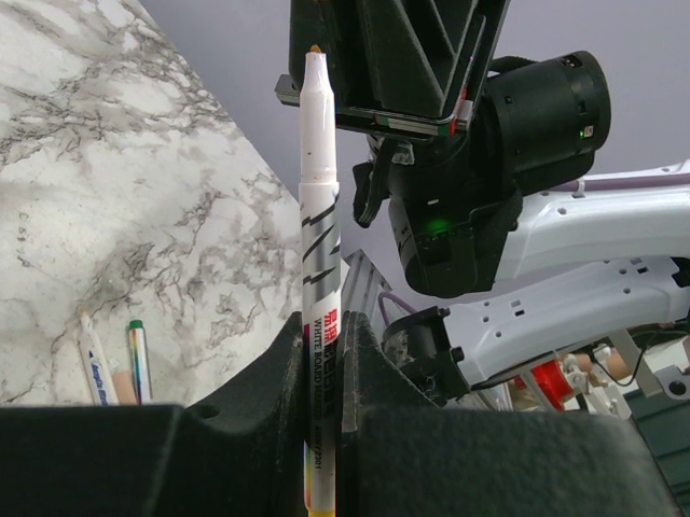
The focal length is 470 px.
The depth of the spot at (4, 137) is 33.1 cm.
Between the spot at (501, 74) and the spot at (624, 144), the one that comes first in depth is the spot at (501, 74).
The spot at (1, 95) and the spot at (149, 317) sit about 19.6 cm from each other.
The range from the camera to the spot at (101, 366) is 29.2 cm.
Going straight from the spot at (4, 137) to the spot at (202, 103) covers 28.9 cm.
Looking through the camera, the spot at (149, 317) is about 35.5 cm away.
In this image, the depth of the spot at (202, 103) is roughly 59.1 cm.
